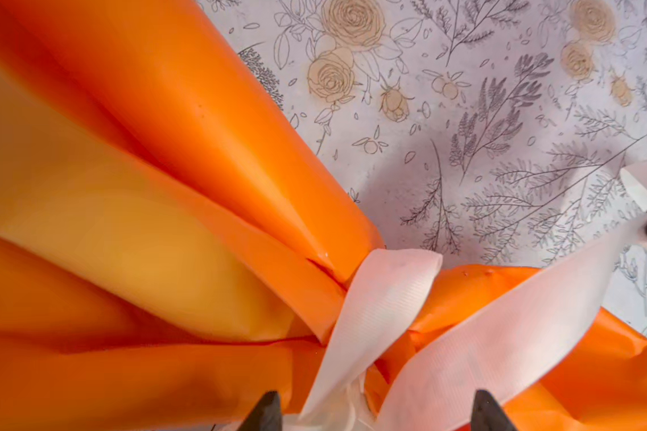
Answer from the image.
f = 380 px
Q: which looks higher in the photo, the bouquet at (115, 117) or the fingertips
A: the bouquet at (115, 117)
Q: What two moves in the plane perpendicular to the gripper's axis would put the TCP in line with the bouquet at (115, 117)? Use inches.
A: left 2.7in, up 2.3in
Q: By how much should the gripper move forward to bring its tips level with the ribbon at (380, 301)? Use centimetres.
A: 3.4cm
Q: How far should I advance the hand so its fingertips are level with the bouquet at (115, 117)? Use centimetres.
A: 3.8cm
